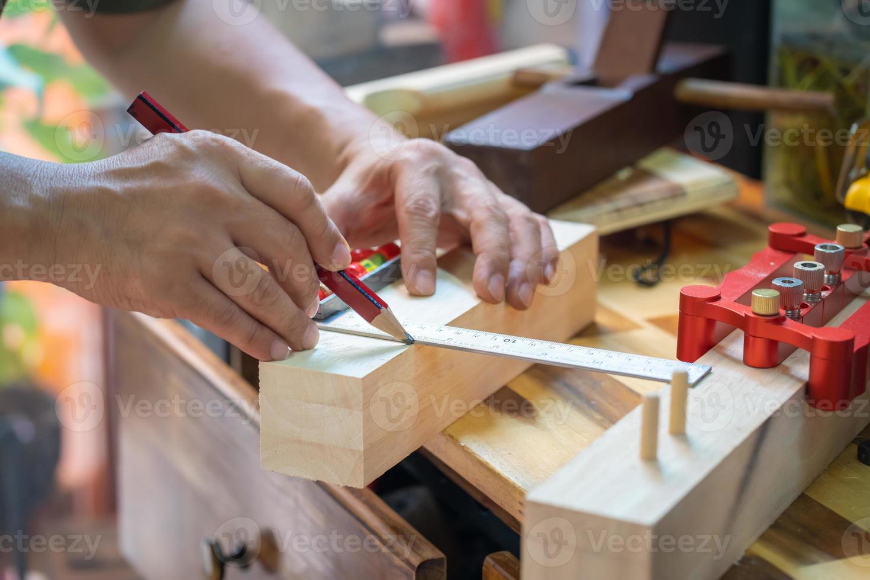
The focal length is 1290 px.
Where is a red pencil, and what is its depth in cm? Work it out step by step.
Pixel: (325, 276)
Edge pixels: (135, 99), (412, 342)
Span in pixels = √((412 − 135)² + (342 − 99)²) = 368 px
Actual span ≈ 15.8 cm
Depth = focal length × actual span ÷ span in pixels = 1290 × 15.8 ÷ 368 = 55.4 cm
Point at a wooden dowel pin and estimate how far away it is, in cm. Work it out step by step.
Pixel: (649, 427)
Edge pixels: (648, 460), (651, 393)
Span in pixels = √((651 − 648)² + (460 − 393)²) = 67 px
Actual span ≈ 2.5 cm
Depth = focal length × actual span ÷ span in pixels = 1290 × 2.5 ÷ 67 = 48.1 cm
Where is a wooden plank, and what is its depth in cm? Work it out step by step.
Pixel: (401, 381)
Edge pixels: (263, 457), (594, 261)
Span in pixels = √((594 − 263)² + (457 − 261)²) = 385 px
Actual span ≈ 16.3 cm
Depth = focal length × actual span ÷ span in pixels = 1290 × 16.3 ÷ 385 = 54.6 cm
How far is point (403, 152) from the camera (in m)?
0.654
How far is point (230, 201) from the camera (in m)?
0.520
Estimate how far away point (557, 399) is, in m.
0.601
